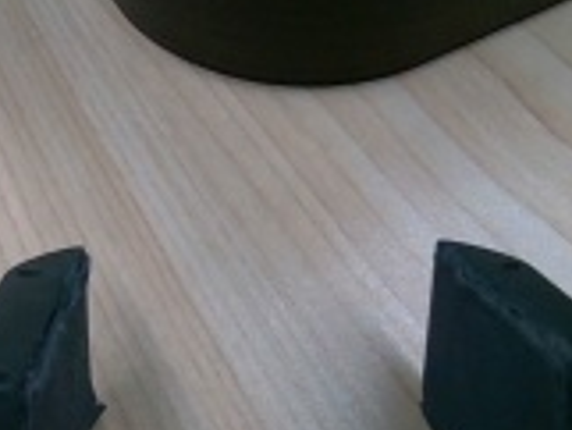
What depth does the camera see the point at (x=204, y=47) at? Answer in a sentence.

In this image, the depth of the point at (x=204, y=47) is roughly 5.4 inches.

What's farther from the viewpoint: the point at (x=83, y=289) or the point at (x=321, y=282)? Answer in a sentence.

For the point at (x=83, y=289) versus the point at (x=321, y=282), the deeper object is the point at (x=321, y=282).

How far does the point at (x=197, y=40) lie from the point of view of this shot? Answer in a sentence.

The range from the camera to the point at (x=197, y=40) is 5.4 inches.

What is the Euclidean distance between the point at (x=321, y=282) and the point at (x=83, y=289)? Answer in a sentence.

The direct distance between the point at (x=321, y=282) and the point at (x=83, y=289) works out to 1.7 inches.

